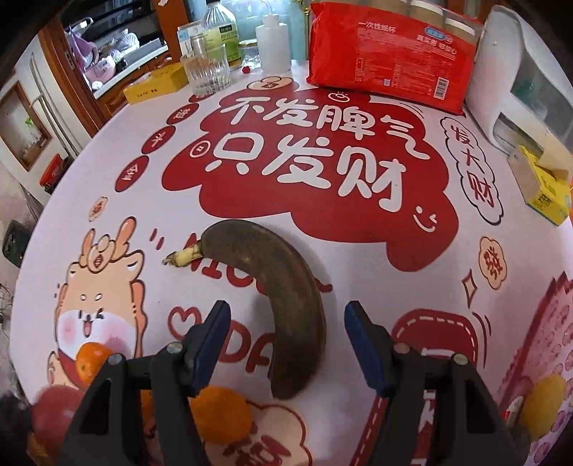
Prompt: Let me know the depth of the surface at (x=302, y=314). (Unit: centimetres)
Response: 11.9 centimetres

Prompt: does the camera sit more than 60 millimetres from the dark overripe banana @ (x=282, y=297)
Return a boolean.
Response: true

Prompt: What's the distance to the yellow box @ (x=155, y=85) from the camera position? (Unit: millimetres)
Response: 318 millimetres

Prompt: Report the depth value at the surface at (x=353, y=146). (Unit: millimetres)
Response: 213 millimetres

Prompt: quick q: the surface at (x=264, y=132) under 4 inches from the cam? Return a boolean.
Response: false

